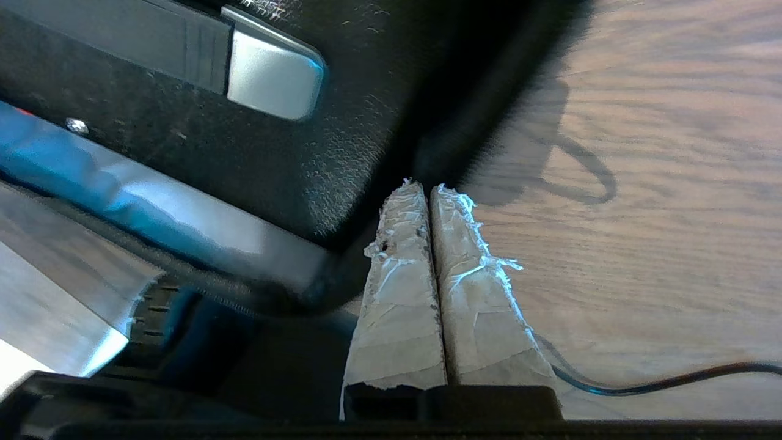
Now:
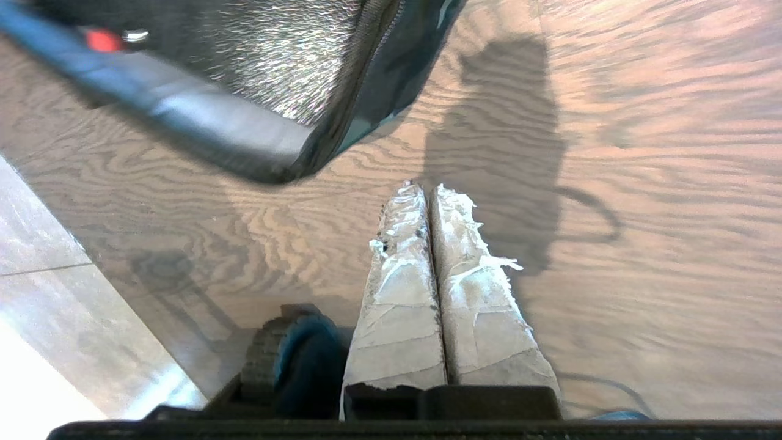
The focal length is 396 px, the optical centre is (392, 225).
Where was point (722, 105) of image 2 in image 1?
[638, 30]
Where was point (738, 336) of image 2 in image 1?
[640, 285]
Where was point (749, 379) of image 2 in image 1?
[647, 323]
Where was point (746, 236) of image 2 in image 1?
[655, 186]
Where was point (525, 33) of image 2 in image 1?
out of view
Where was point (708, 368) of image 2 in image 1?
[612, 314]
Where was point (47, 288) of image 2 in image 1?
out of view
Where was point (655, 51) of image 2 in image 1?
out of view
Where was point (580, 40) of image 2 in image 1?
out of view
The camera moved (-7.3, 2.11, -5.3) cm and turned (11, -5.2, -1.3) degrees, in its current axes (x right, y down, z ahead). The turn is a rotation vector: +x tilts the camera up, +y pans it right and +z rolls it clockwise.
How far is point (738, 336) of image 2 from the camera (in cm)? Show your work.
In image 1: (640, 285)
Lens distortion: small
Without the rotation = (640, 285) rotated by (-11, 5.2, 1.3) degrees = (706, 380)
Shift in y = 380 - 336 = 44 px
Pixels from centre = 380 - 225 = 155 px
Depth = (focal length * move down - pixels from centre * move ahead) / shift = (396 * 2.11 - 155 * (-5.3)) / 44 = (835.56 - (-821.5)) / 44 = 1657.06 / 44 = 37.7 cm
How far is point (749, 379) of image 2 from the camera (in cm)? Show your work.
In image 1: (647, 323)
Lens distortion: small
Without the rotation = (647, 323) rotated by (-11, 5.2, 1.3) degrees = (720, 427)
Shift in y = 427 - 379 = 48 px
Pixels from centre = 427 - 225 = 202 px
Depth = (focal length * move down - pixels from centre * move ahead) / shift = (396 * 2.11 - 202 * (-5.3)) / 48 = (835.56 - (-1070.6)) / 48 = 1906.16 / 48 = 39.7 cm
